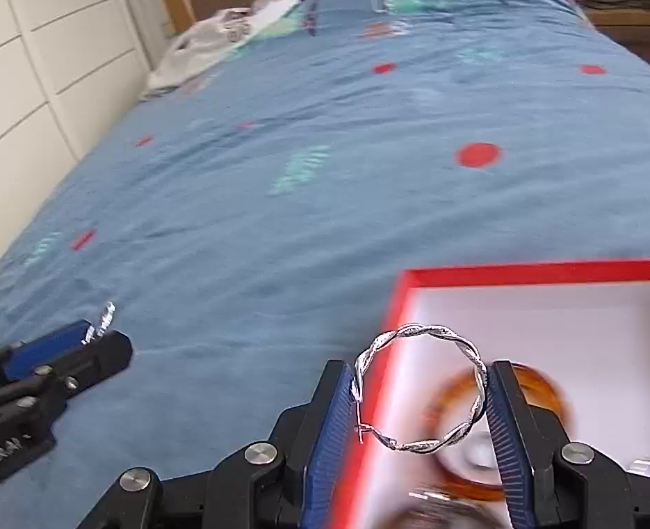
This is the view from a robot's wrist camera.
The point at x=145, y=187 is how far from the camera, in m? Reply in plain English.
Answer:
In camera coordinates, the point at x=145, y=187 has a depth of 0.623 m.
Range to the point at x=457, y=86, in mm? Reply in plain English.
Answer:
The estimated depth of the point at x=457, y=86 from the camera is 548 mm.
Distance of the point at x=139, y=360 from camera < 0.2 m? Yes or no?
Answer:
no
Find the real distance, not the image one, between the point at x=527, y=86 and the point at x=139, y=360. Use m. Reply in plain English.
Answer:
The vector from the point at x=527, y=86 to the point at x=139, y=360 has a length of 0.550 m.
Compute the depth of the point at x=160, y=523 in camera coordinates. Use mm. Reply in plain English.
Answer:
In camera coordinates, the point at x=160, y=523 has a depth of 65 mm.
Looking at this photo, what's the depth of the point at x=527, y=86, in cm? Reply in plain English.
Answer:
The range from the camera to the point at x=527, y=86 is 48.9 cm.
